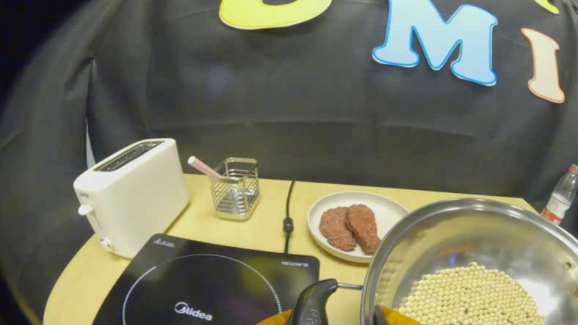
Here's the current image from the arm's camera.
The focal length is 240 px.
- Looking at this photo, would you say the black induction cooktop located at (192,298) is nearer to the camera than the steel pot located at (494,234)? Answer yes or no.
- No.
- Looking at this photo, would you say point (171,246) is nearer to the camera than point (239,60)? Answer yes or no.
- Yes.
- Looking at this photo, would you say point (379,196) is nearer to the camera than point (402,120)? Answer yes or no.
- Yes.
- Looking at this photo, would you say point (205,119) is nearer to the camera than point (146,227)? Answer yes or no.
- No.
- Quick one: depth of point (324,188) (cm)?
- 61.4 cm.
